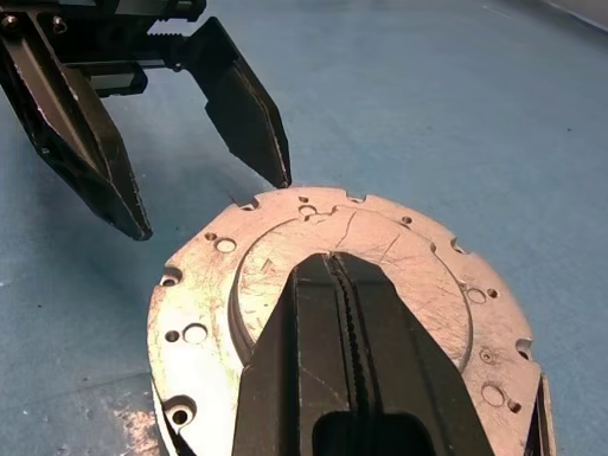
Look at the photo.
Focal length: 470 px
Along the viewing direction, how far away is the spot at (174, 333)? 9.9 cm
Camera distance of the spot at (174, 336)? 9.8 cm
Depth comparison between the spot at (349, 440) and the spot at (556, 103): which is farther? the spot at (556, 103)
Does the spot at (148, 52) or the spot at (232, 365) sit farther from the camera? the spot at (148, 52)
